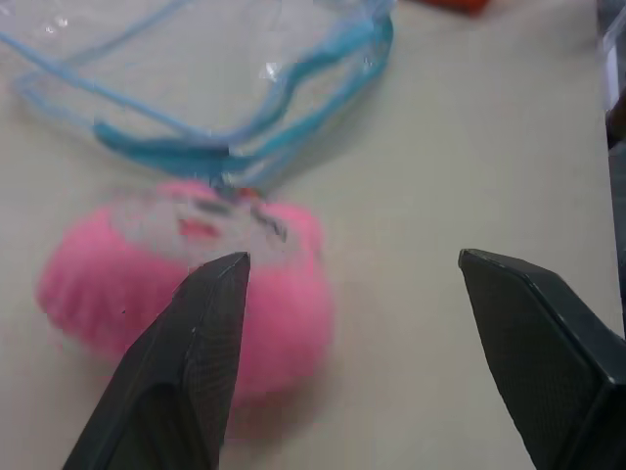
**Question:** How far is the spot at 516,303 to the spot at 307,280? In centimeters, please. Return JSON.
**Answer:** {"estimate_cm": 7.1}

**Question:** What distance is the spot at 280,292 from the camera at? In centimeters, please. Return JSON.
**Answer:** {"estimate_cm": 12.1}

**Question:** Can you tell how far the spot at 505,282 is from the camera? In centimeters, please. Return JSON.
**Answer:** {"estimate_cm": 7.7}

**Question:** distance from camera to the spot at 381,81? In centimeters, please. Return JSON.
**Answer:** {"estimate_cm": 25.5}

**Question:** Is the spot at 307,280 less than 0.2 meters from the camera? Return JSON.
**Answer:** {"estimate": true}

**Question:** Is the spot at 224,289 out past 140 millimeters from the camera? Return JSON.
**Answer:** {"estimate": false}

